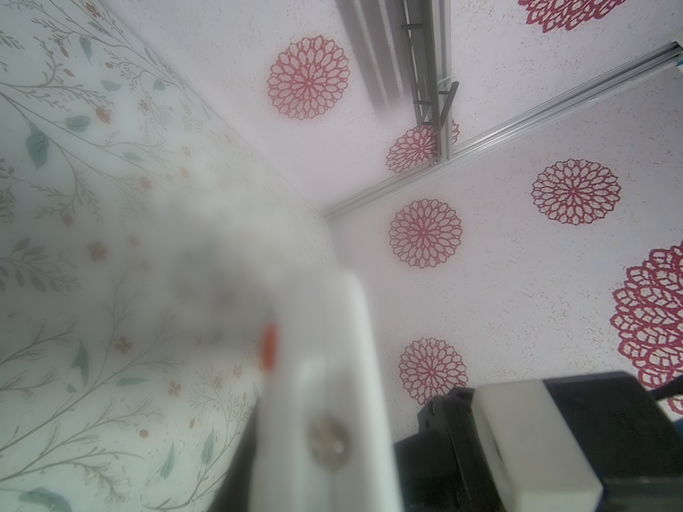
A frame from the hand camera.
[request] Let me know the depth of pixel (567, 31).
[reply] ~0.666 m
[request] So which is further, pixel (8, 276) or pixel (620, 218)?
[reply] Pixel (620, 218)
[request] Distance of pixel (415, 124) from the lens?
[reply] ~0.783 m
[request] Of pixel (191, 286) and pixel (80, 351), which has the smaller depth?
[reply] Pixel (80, 351)
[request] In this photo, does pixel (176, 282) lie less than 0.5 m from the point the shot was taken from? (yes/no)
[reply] Yes
